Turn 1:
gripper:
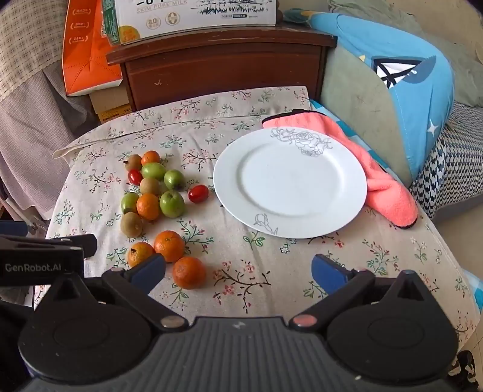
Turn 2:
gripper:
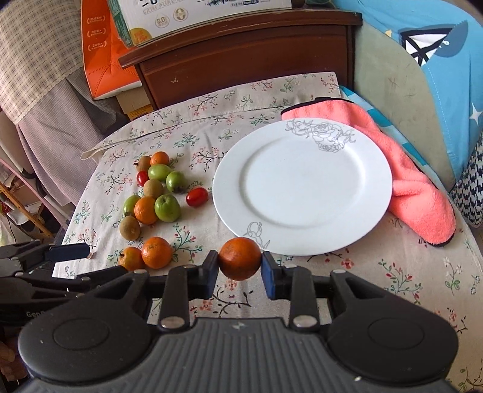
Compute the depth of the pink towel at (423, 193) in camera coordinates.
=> roughly 0.167 metres
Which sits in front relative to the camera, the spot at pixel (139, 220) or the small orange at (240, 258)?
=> the small orange at (240, 258)
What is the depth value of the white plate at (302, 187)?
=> roughly 0.241 metres
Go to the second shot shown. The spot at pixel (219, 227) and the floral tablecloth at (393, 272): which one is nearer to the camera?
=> the floral tablecloth at (393, 272)
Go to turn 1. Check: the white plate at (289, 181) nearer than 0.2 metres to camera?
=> no
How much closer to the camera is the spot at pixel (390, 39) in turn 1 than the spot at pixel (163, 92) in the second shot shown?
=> 0.191 metres
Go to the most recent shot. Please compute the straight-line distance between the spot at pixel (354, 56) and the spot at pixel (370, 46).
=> roughly 0.079 metres
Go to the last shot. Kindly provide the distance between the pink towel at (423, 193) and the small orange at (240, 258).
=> roughly 0.191 metres
